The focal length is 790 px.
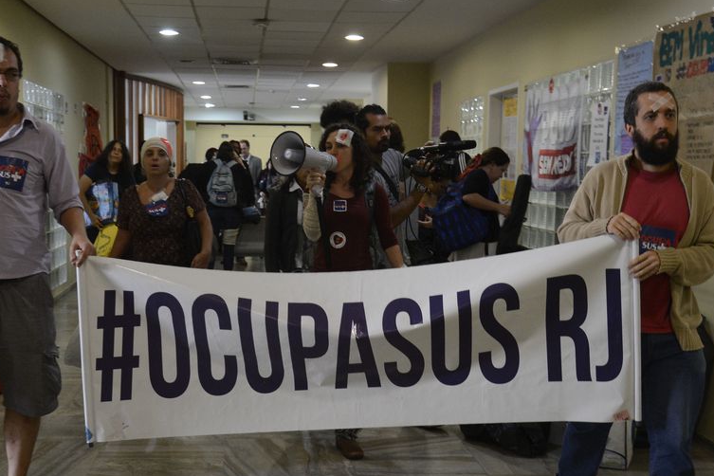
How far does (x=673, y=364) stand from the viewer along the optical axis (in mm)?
2501

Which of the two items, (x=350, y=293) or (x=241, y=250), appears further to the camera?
(x=241, y=250)

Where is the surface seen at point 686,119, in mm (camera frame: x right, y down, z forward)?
(1632, -584, 3945)

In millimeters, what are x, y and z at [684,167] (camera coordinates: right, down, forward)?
(1041, -225, 2535)

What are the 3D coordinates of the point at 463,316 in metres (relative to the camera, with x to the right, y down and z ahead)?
(0.35, 0.26, 2.62)

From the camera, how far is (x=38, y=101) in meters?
6.71

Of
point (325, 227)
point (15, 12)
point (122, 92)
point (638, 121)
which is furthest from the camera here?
point (122, 92)

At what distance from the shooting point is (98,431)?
99.2 inches

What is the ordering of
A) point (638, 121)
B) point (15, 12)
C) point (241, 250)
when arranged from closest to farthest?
point (638, 121)
point (15, 12)
point (241, 250)

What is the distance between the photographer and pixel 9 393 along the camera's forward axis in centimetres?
259

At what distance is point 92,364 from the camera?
251 centimetres

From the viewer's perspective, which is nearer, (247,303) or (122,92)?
(247,303)

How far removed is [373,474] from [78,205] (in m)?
1.56

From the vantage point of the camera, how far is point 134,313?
2.55 metres

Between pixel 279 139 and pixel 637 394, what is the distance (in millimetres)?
1597

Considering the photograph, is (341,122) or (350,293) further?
(341,122)

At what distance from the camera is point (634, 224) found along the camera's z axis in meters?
2.47

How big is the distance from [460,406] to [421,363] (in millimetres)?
190

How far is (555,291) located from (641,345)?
0.31 metres

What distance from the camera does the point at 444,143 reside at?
4.01 metres

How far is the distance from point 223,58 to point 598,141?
19.9 ft

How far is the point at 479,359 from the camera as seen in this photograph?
263 centimetres

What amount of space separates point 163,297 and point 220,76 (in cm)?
998
